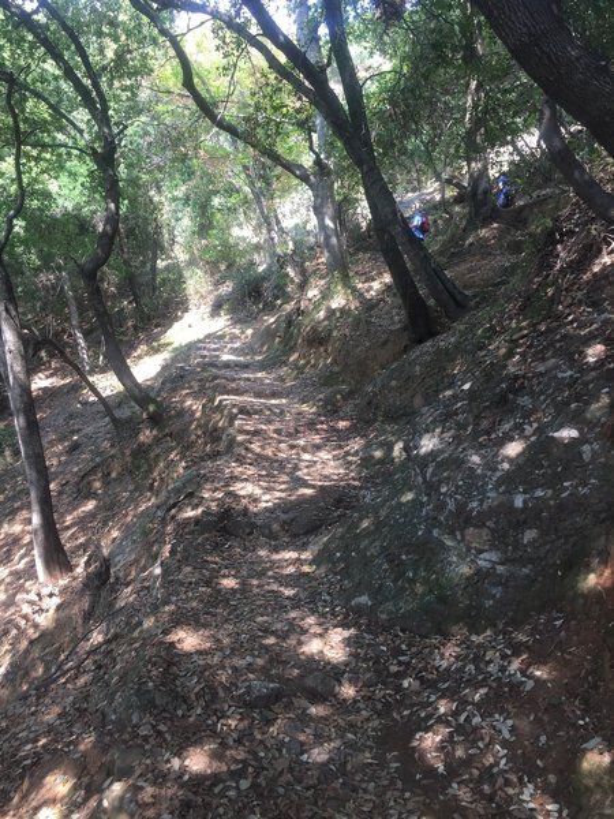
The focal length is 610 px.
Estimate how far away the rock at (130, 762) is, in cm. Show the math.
Opposite edges: (128, 745), (128, 778)
True size ≈ 19.8 cm
Size in the image = 778 − 745 = 33 px
Depth = focal length × true size ÷ size in the image = 610 × 19.8 ÷ 33 = 366.0 cm
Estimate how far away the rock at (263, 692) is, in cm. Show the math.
Opposite edges: (237, 694), (284, 694)
True size ≈ 32.3 cm
Size in the image = 284 − 237 = 47 px
Depth = focal length × true size ÷ size in the image = 610 × 32.3 ÷ 47 = 419.2 cm
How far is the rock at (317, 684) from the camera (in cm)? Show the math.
Opposite edges: (301, 686), (338, 686)
True size ≈ 26.2 cm
Size in the image = 338 − 301 = 37 px
Depth = focal length × true size ÷ size in the image = 610 × 26.2 ÷ 37 = 431.9 cm
